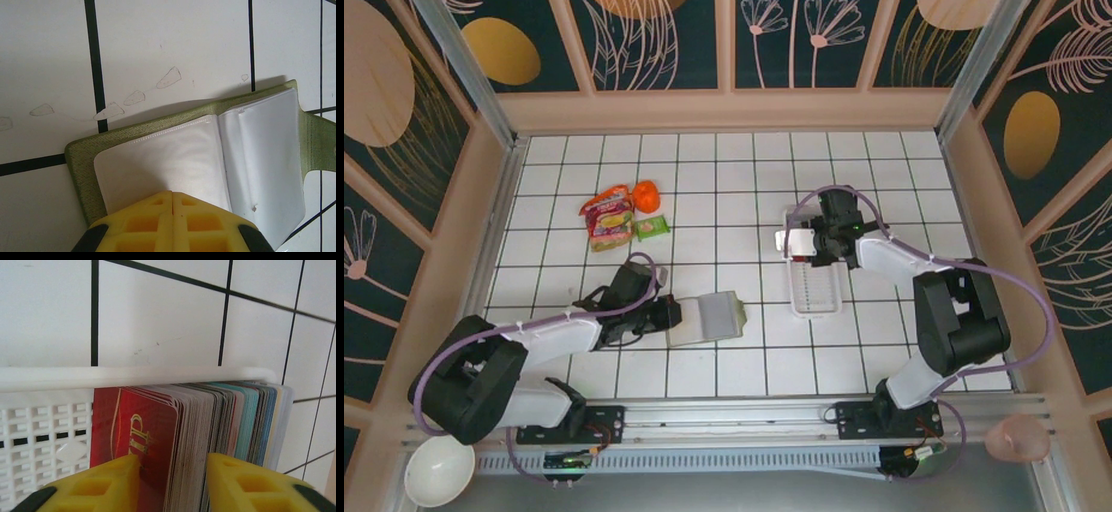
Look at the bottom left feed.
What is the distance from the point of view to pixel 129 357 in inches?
5.11

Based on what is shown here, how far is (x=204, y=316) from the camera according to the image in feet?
0.50

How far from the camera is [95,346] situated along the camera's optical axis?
0.386 ft

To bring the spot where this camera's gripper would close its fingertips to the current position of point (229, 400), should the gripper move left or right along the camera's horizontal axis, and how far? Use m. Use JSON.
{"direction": "right", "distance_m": 0.027}

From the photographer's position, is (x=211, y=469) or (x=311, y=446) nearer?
(x=211, y=469)

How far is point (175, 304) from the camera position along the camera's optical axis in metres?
0.14

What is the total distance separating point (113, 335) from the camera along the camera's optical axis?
0.12 m

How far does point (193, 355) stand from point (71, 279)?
9.0cm

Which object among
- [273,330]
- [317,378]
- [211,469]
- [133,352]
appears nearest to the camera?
[211,469]

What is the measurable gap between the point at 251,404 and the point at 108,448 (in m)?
0.08

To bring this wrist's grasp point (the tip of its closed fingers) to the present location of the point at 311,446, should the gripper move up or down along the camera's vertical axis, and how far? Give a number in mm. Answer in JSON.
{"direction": "down", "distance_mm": 51}

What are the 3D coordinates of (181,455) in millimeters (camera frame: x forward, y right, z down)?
(84, 5, 27)

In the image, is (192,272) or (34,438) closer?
(34,438)

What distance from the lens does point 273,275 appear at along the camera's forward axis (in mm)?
184

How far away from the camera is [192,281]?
5.60 inches

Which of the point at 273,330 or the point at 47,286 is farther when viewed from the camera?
the point at 273,330

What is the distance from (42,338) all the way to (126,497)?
0.09m

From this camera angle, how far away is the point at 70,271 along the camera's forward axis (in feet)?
0.34

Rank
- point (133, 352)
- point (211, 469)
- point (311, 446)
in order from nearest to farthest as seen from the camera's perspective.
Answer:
1. point (211, 469)
2. point (133, 352)
3. point (311, 446)

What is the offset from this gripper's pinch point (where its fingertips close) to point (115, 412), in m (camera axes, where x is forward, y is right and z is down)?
(0.014, -0.029, -0.022)

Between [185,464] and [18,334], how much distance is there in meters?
0.10

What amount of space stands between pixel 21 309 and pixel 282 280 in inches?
8.31

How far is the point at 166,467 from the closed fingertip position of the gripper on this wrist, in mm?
11

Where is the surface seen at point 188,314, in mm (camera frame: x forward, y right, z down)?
(146, 14, -52)

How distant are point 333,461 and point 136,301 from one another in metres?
0.43

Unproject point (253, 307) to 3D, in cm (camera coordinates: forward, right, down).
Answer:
(17.9, 7.5, -7.0)

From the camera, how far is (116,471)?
7.5cm
